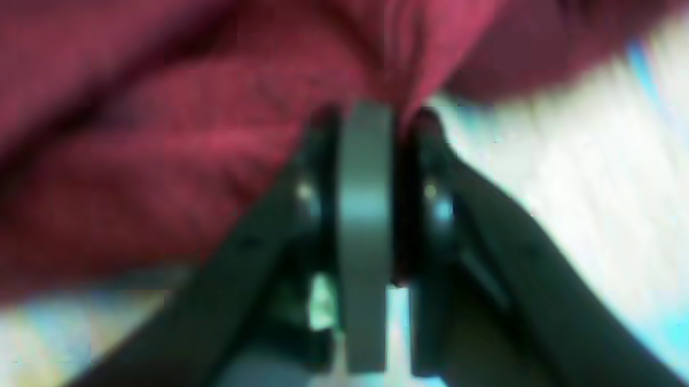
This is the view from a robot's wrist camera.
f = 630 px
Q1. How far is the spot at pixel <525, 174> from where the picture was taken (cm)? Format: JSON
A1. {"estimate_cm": 17.7}

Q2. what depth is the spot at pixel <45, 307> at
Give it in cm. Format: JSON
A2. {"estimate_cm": 17.5}

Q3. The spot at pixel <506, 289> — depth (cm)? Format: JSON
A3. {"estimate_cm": 7.4}

